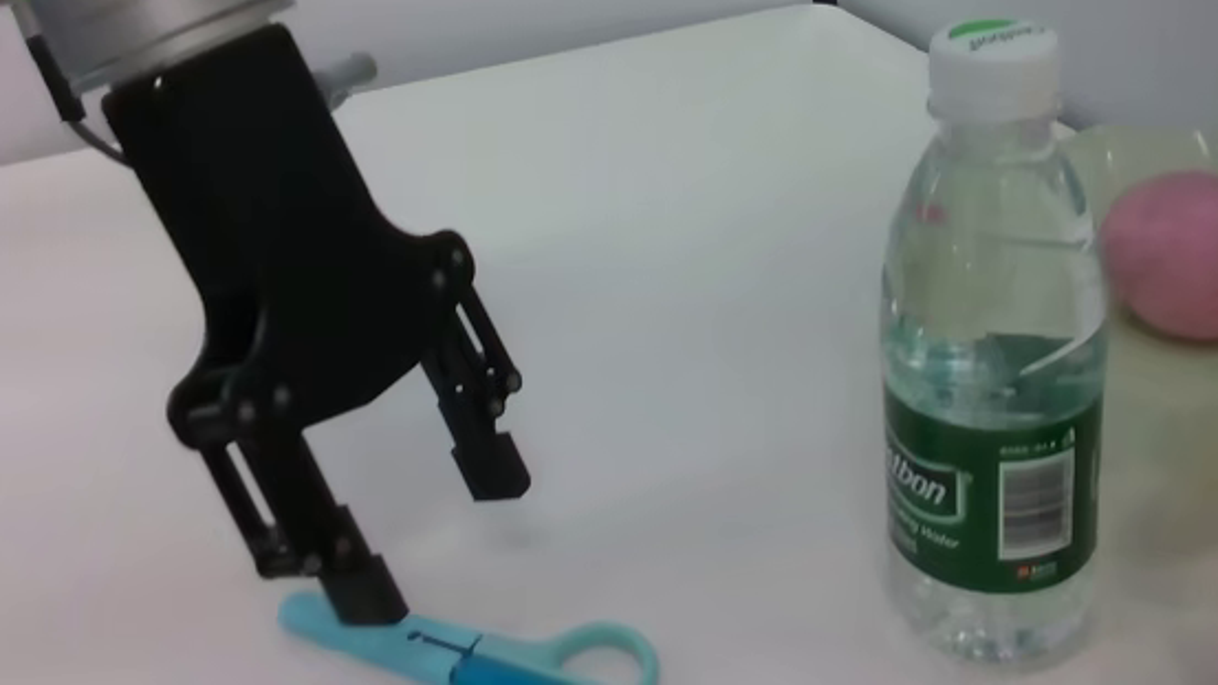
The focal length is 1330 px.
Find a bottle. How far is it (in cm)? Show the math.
Pixel: (992, 283)
Endpoints: (882, 341), (1104, 341)
Size in pixels = 1104 - 882 = 222 px
Actual size ~ 5.7 cm
Depth = focal length * actual size / size in pixels = 1330 * 5.7 / 222 = 34.1 cm
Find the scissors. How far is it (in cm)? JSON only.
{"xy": [423, 650], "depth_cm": 39.4}
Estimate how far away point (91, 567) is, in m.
0.448
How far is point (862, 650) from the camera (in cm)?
38.9
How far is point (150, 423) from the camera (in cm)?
52.4
